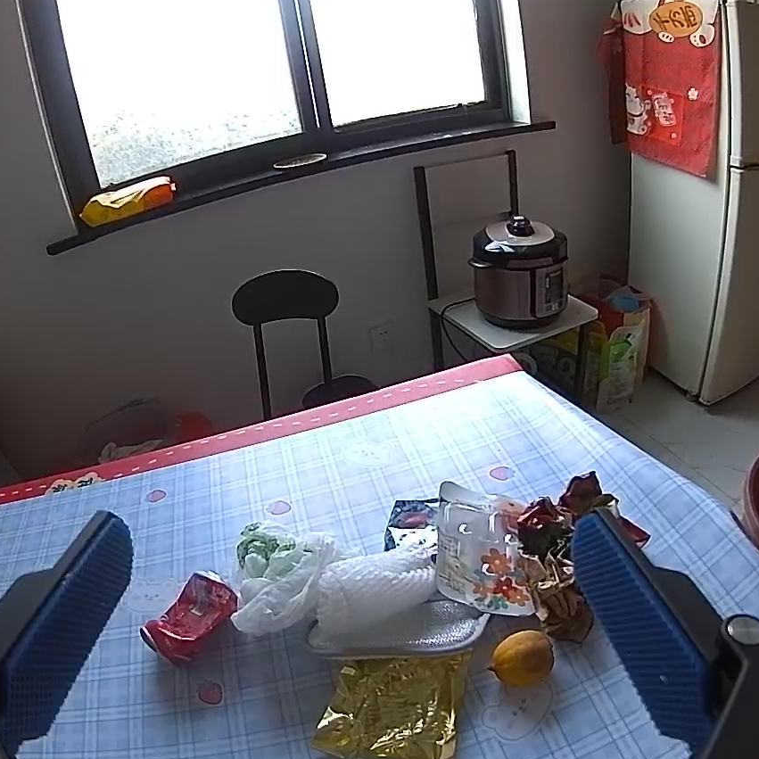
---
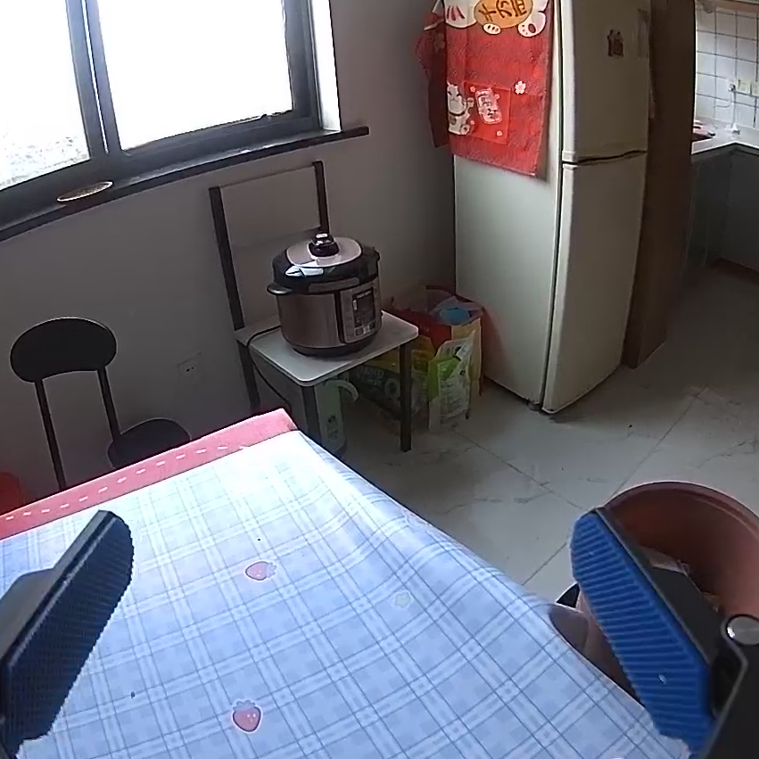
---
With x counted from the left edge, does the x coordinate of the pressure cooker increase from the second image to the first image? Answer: yes
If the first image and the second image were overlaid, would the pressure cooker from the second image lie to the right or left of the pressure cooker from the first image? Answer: left
